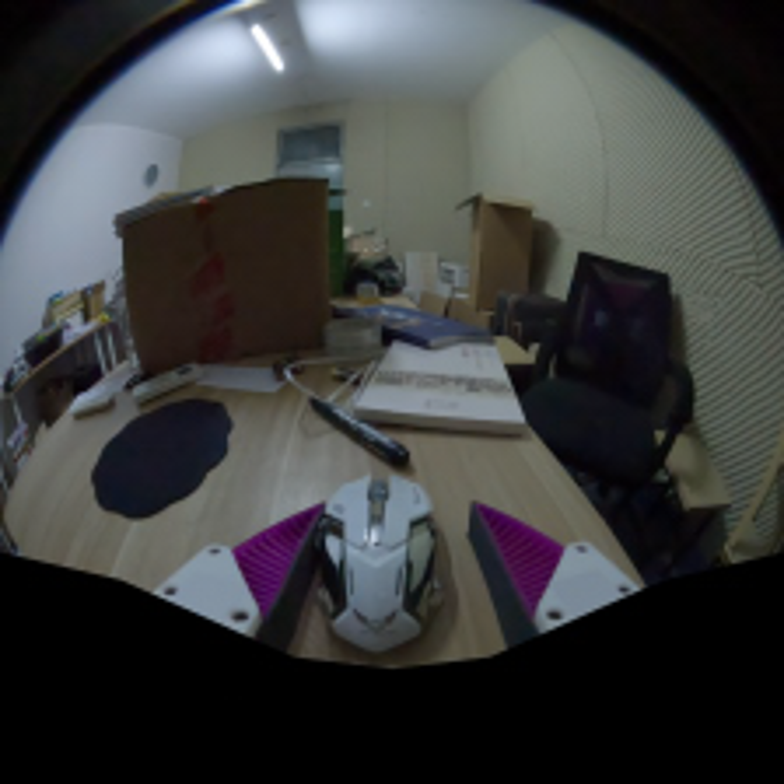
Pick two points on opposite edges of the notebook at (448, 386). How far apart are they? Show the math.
True span: about 17.4 cm
Opposite edges: (370, 384), (513, 389)
Span in the image = sqrt((513 - 370)^2 + (389 - 384)^2) = 143 px
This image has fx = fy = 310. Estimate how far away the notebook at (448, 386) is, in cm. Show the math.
Distance from the camera = focal length * true span / span in the image = 310 * 17.4 / 143 = 37.7 cm
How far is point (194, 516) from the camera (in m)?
0.190
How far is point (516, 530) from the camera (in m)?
0.114
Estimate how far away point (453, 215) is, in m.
3.280
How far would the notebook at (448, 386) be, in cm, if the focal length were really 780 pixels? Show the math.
Distance from the camera = focal length * true span / span in the image = 780 * 17.4 / 143 = 94.9 cm
